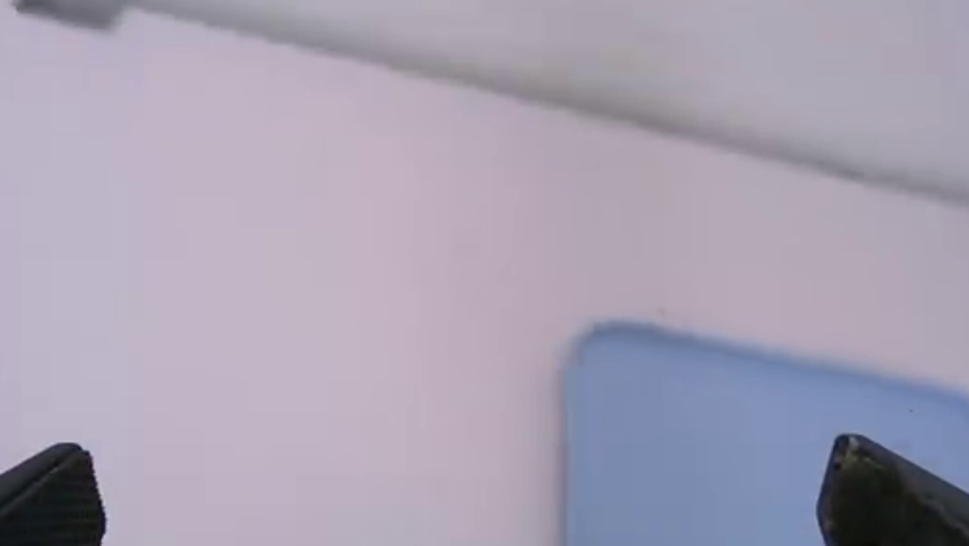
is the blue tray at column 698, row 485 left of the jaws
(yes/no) No.
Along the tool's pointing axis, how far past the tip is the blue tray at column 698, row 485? Approximately 208 millimetres.
